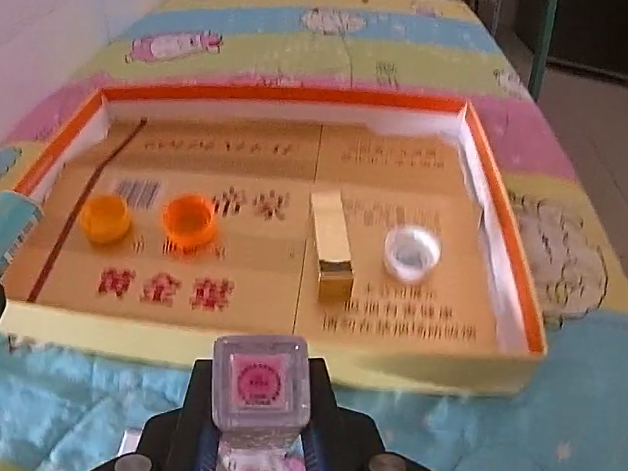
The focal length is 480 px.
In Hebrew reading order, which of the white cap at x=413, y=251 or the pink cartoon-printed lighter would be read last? the pink cartoon-printed lighter
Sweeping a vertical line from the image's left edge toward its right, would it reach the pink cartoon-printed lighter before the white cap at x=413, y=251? yes
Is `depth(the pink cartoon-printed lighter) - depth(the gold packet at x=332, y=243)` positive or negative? negative
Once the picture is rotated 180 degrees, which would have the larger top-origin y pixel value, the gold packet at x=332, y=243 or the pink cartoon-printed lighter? the gold packet
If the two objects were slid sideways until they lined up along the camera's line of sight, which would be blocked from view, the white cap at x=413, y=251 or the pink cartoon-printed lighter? the white cap
